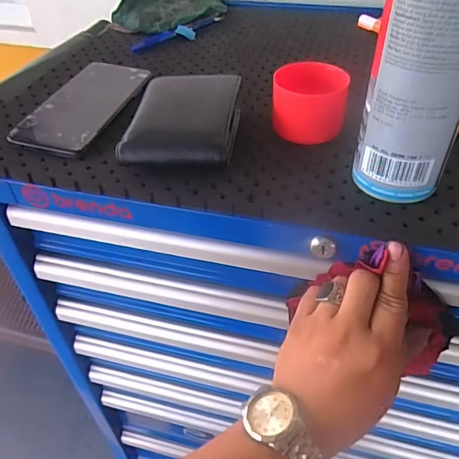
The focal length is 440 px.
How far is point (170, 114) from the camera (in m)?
0.353
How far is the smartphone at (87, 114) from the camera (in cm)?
44.0
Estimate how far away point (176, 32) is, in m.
0.570
